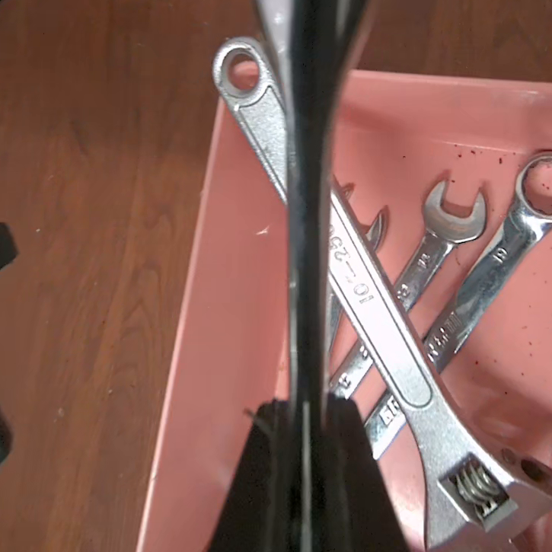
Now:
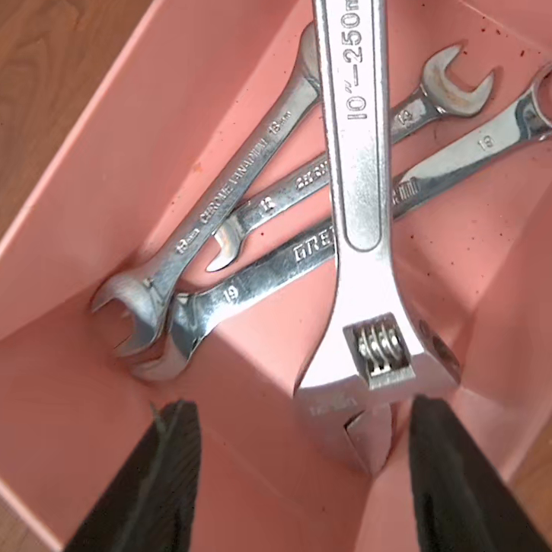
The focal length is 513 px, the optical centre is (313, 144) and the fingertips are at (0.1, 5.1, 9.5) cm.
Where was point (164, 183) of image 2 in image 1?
[261, 391]
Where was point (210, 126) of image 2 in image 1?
[277, 330]
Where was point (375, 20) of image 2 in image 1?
[345, 223]
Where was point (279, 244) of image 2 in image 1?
[369, 410]
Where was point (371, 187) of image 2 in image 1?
[405, 351]
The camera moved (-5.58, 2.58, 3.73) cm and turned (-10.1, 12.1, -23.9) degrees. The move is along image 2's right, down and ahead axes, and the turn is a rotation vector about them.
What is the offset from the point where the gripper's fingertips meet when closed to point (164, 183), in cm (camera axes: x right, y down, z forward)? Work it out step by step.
Same point in image 1: (261, 391)
Lens distortion: small, but non-square pixels can throw off triangulation
Depth by eye ≈ 23.2 cm
Right of the camera = (x − centre x) × depth ÷ focal length = (164 − 313) × 23.2 ÷ 513 = -6.7 cm
Down from the camera = (y − centre y) × depth ÷ focal length = (183 − 144) × 23.2 ÷ 513 = 1.8 cm
From the fingertips = (right, down, depth) − fingertips = (-6.7, 1.8, 23.2) − (0.1, 5.1, 9.5) = (-6.8, -3.3, 13.7) cm
Between the fingers? no
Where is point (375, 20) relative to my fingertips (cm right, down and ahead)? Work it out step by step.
Same point in image 1: (345, 223)
Lens distortion: small
Corrected for the turn = (345, 223) rotated by (10.1, -12.1, 23.9) degrees = (223, 118)
Disparity in x = 223 − 375 = -152 px
Pixels from centre = 223 − 313 = -90 px
Depth = (focal length × move right − pixels from centre × move ahead) ÷ disparity = (513 × (-5.58) − (-90) × 3.73) ÷ (-152) = (-2862.54 − (-335.7)) ÷ (-152) = -2526.84 ÷ (-152) = 16.6 cm
Right of the camera ≈ 2.0 cm
Down from the camera ≈ -3.7 cm
From the fingertips = (right, down, depth) − fingertips = (2.0, -3.7, 16.6) − (0.1, 5.1, 9.5) = (1.9, -8.8, 7.1) cm
Between the fingers? no
